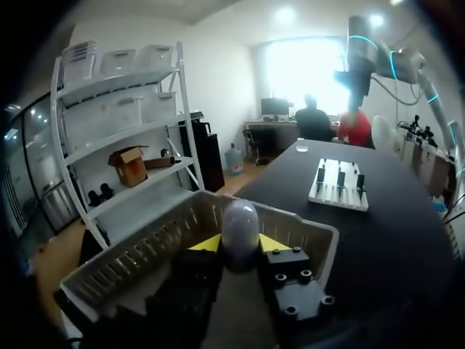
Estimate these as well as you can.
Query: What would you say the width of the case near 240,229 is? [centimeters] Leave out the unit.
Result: 2.5
